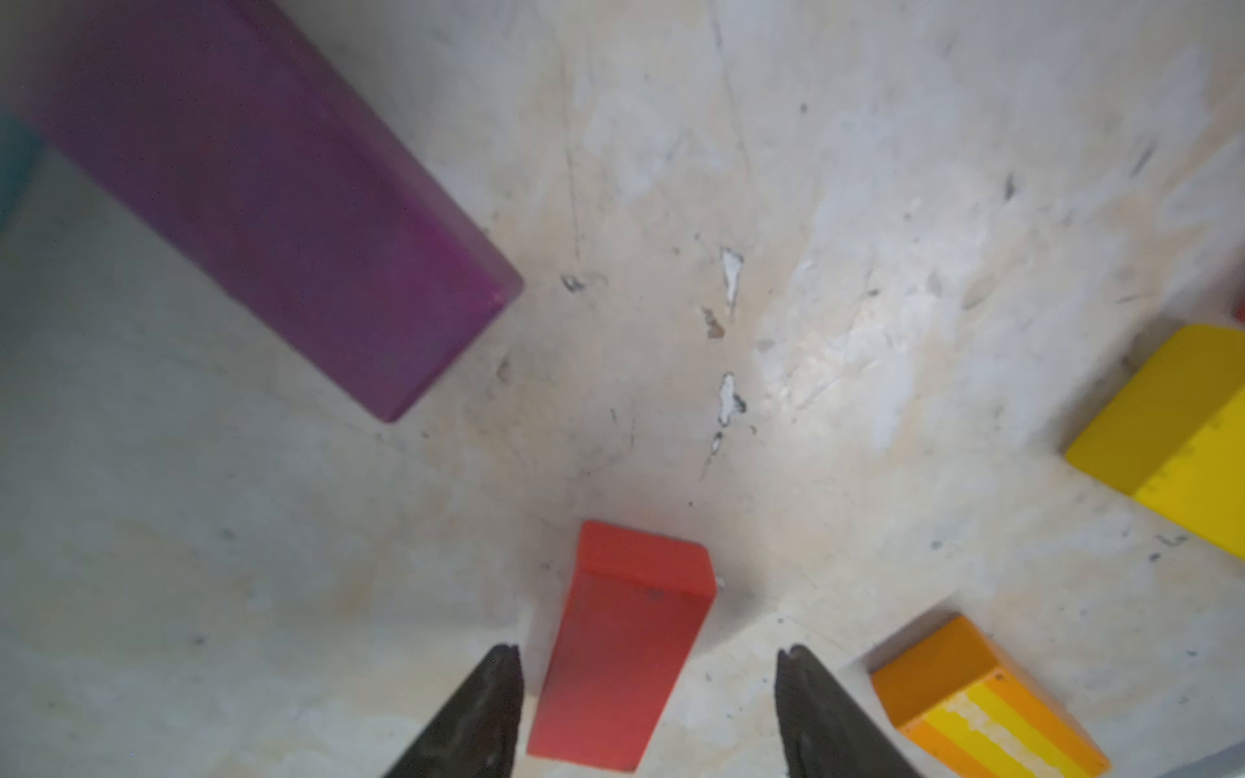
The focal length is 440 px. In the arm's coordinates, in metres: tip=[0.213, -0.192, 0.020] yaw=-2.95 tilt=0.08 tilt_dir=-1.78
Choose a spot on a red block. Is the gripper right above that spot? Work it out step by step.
Red block: at (623, 646)
Going straight down, the gripper lands at: (635, 653)
Gap right in the picture ~ -0.002 m
Gap up in the picture ~ 0.009 m
Picture right, in the arm's axes = (cos(yaw), sin(yaw)) = (cos(-2.95), sin(-2.95)) = (-0.982, -0.190)
Picture up, in the arm's axes = (-sin(yaw), cos(yaw)) = (0.190, -0.982)
Move = gap right * picture right + gap up * picture up = -0.002 * (-0.982, -0.190) + 0.009 * (0.190, -0.982) = (0.004, -0.008) m
Goal = tip + move = (0.213, -0.192) + (0.004, -0.008) = (0.217, -0.200) m
Distance to move = sqrt(0.004**2 + (-0.008)**2) = 0.009 m
Lined up (within 0.02 m)? 0.009 < 0.02, so yes
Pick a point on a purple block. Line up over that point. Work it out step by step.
Purple block: at (269, 195)
Going straight down, the gripper lands at: (635, 653)
Gap right in the picture ~ -0.045 m
Gap up in the picture ~ 0.086 m
Picture right, in the arm's axes = (cos(yaw), sin(yaw)) = (cos(-2.95), sin(-2.95)) = (-0.982, -0.190)
Picture up, in the arm's axes = (-sin(yaw), cos(yaw)) = (0.190, -0.982)
Move = gap right * picture right + gap up * picture up = -0.045 * (-0.982, -0.190) + 0.086 * (0.190, -0.982) = (0.061, -0.076) m
Goal = tip + move = (0.213, -0.192) + (0.061, -0.076) = (0.274, -0.268) m
Distance to move = sqrt(0.061**2 + (-0.076)**2) = 0.097 m
Already lined up (within 0.02 m)? 0.097 >= 0.02, so no
